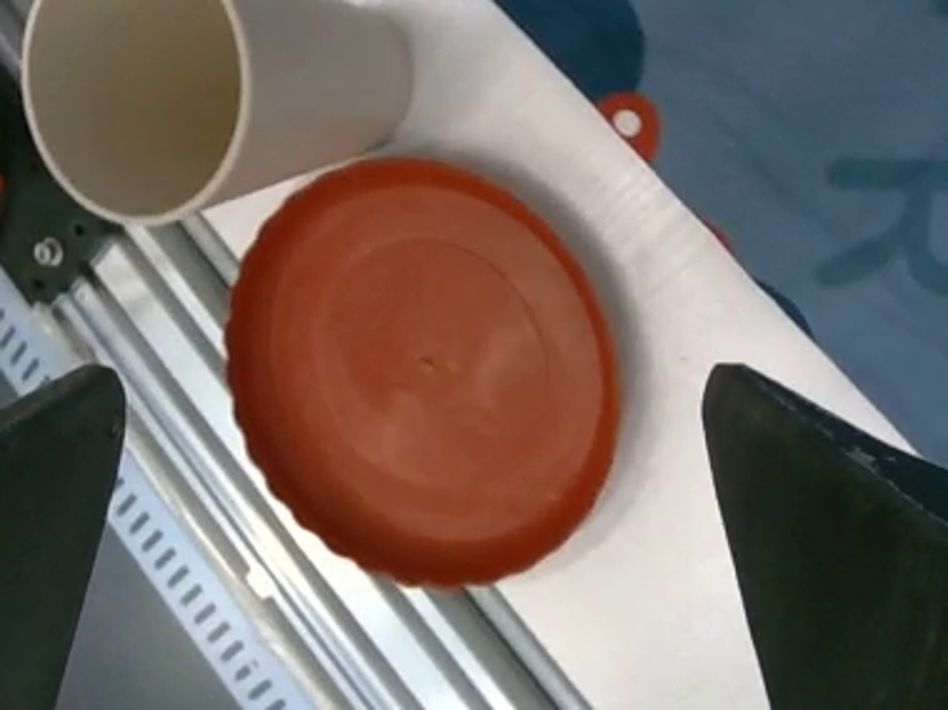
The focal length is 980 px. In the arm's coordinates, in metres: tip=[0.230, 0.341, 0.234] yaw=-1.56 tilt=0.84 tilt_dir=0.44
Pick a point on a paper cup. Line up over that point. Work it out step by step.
Paper cup: at (193, 78)
Spot straight below the gripper: (679, 235)
Gap right in the picture ≈ -0.163 m
Gap up in the picture ≈ 0.055 m
Picture right, in the arm's axes = (cos(yaw), sin(yaw)) = (cos(-1.56), sin(-1.56)) = (0.011, -1.000)
Picture up, in the arm's axes = (-sin(yaw), cos(yaw)) = (1.000, 0.011)
Move = gap right * picture right + gap up * picture up = -0.163 * (0.011, -1.000) + 0.055 * (1.000, 0.011) = (0.053, 0.164) m
Goal = tip + move = (0.230, 0.341) + (0.053, 0.164) = (0.283, 0.505) m
Distance to move = sqrt(0.053^2 + 0.164^2) = 0.172 m
Lined up before moving (within 0.02 m)? 0.172 >= 0.02, so no
